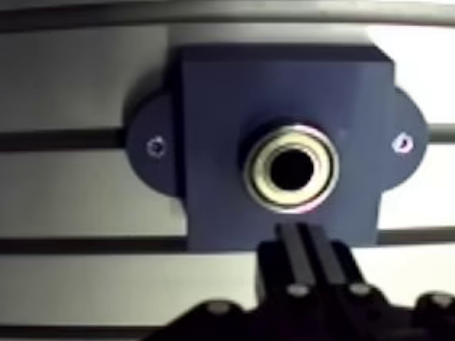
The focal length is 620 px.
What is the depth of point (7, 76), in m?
0.231
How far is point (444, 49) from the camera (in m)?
0.226
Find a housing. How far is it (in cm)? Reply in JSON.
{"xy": [229, 97], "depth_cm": 21.0}
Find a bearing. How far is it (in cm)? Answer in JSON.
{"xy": [261, 166], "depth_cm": 21.5}
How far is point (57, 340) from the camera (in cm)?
29.4
